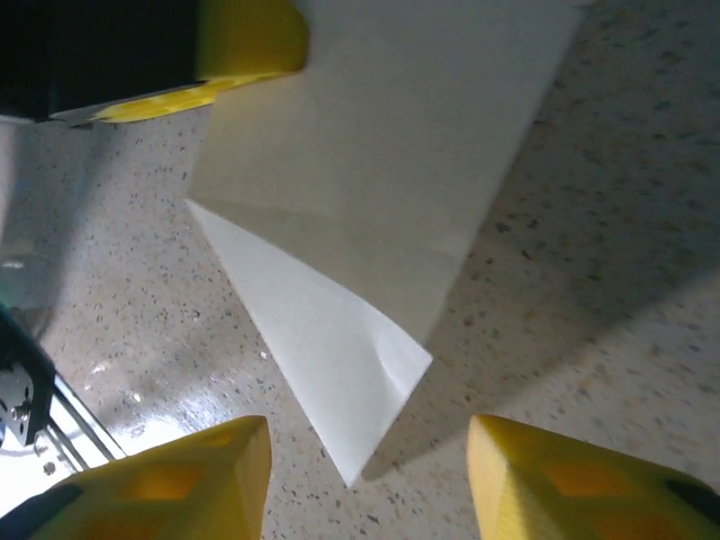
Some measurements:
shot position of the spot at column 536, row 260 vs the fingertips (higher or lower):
higher
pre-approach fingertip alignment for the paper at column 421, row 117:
0.7 inches right and 2.1 inches up
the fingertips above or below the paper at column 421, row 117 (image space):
below
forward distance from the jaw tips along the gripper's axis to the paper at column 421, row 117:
3.7 inches
